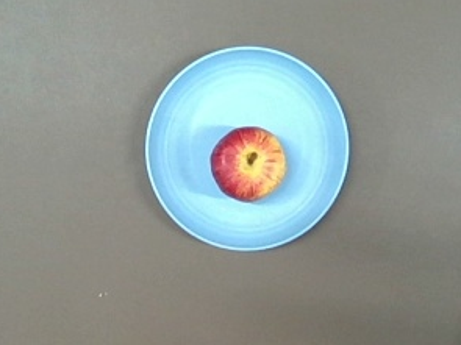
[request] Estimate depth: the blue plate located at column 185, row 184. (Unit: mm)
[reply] 614 millimetres
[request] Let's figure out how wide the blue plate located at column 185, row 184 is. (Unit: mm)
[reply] 199 millimetres
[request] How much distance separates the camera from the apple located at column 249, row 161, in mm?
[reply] 553 millimetres
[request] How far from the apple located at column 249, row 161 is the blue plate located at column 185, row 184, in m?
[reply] 0.088 metres
